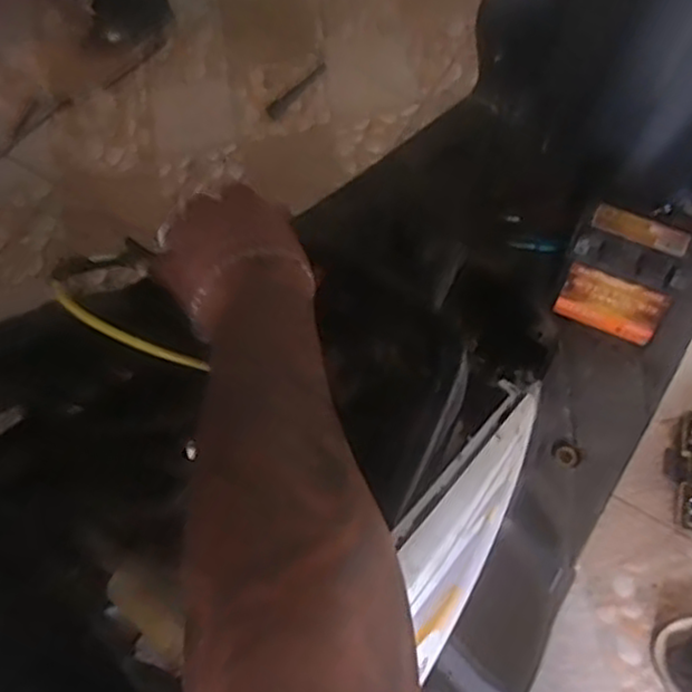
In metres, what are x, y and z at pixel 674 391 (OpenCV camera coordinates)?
(0.425, 0.058, 0.992)

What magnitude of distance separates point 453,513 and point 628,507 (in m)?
0.627

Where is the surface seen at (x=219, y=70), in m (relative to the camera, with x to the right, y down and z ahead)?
(-0.198, -0.432, 1.206)

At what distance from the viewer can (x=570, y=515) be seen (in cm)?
62.5

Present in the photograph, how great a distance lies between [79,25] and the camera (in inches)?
48.74

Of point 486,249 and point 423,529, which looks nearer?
point 423,529

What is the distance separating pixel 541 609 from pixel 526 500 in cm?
8.8

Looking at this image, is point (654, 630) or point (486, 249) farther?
point (654, 630)

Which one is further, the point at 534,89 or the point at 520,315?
the point at 534,89

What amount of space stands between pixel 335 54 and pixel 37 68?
18.52 inches

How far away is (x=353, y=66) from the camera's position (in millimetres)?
1199

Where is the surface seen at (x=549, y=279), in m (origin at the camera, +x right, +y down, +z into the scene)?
(0.211, -0.069, 0.792)

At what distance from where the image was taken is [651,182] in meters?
0.830

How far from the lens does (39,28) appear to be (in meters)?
1.261

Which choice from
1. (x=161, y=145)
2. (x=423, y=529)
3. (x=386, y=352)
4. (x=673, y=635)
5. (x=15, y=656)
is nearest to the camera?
(x=15, y=656)

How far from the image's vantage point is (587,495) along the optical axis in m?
0.654

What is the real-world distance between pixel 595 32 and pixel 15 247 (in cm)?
82.9

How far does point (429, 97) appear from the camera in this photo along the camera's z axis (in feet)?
3.943

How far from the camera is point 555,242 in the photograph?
80.6 centimetres

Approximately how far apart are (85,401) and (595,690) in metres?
0.673

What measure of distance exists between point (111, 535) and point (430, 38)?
0.957m

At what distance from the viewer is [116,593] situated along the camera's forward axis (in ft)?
1.842

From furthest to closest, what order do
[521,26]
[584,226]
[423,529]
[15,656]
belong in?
[521,26]
[584,226]
[423,529]
[15,656]
